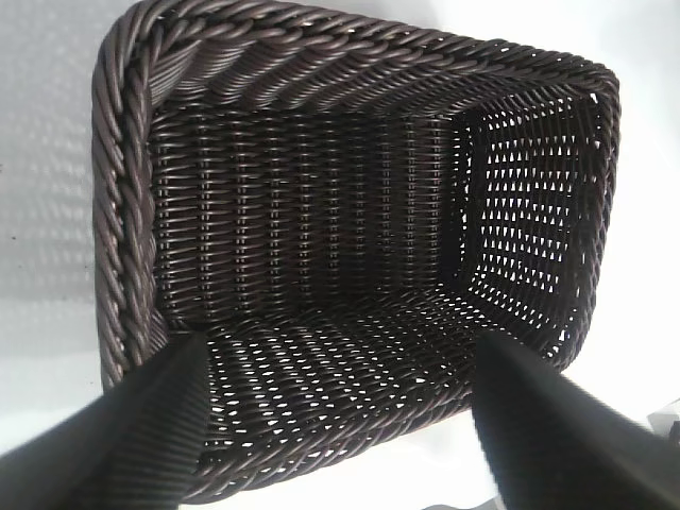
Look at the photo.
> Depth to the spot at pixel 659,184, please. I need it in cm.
56.6 centimeters
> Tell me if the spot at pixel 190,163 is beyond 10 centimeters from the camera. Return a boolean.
true
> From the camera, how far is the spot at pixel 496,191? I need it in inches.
14.6 inches
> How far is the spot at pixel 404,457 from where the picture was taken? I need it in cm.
44.2 centimeters
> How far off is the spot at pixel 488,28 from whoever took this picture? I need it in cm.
39.0 centimeters
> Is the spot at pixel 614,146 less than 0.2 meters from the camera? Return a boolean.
false
